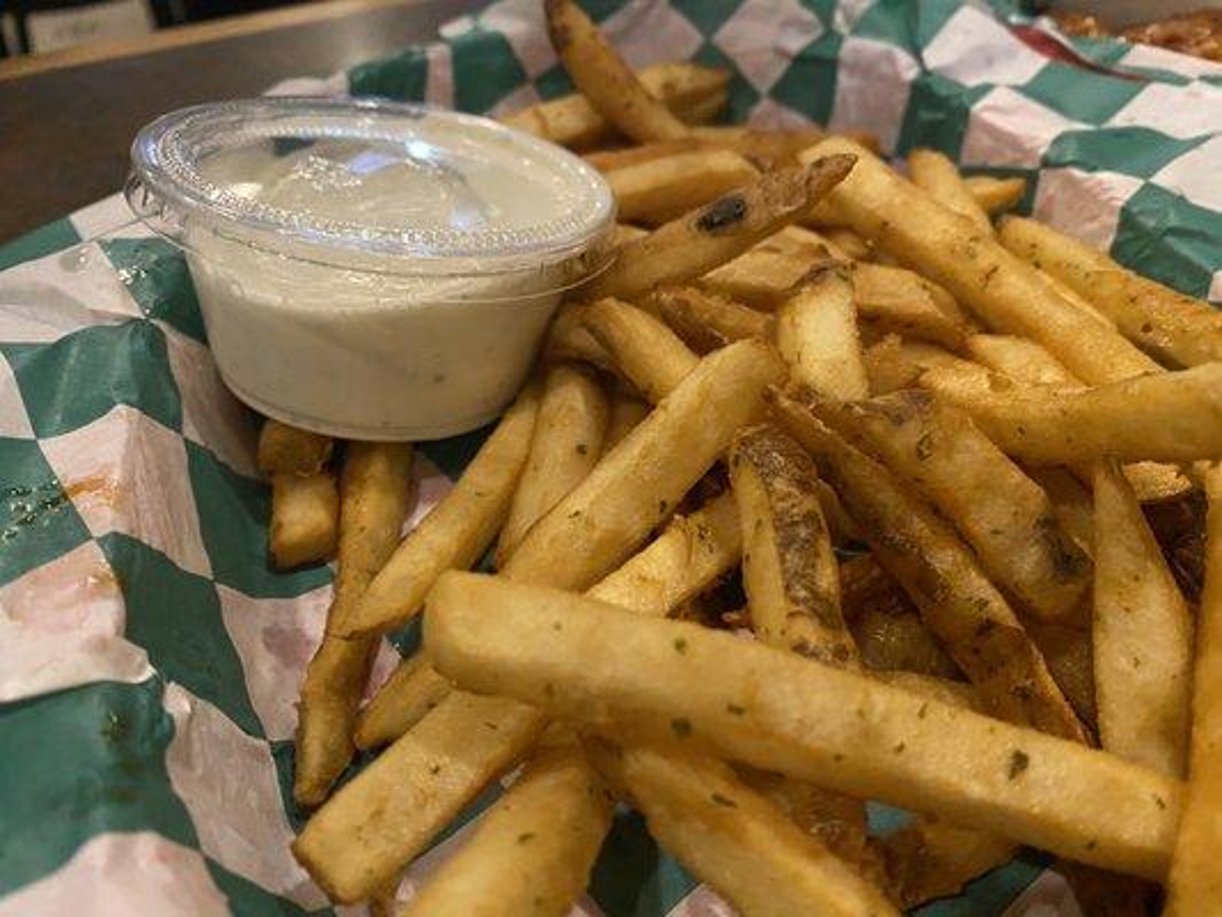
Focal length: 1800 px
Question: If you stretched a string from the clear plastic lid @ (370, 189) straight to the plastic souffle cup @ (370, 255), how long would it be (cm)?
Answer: 2.7

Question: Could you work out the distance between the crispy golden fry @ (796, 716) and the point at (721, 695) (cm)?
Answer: 0.8

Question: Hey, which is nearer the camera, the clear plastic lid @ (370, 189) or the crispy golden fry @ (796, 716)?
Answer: crispy golden fry

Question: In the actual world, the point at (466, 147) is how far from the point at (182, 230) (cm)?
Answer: 5.4

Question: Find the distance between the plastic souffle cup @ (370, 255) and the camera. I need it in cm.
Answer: 24.9

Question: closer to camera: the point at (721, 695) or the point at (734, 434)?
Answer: point at (721, 695)

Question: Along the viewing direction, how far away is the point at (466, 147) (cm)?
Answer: 29.2

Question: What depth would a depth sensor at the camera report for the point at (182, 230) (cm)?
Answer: 25.8

